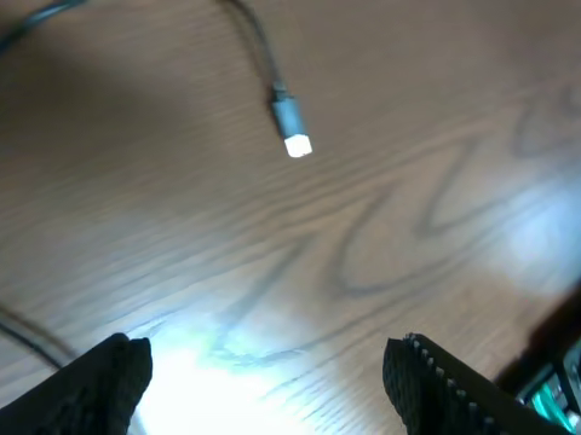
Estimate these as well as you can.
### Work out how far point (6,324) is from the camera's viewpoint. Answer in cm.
20 cm

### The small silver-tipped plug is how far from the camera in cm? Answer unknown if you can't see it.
27 cm

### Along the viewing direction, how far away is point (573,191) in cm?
42 cm

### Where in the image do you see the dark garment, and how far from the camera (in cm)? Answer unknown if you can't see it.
unknown

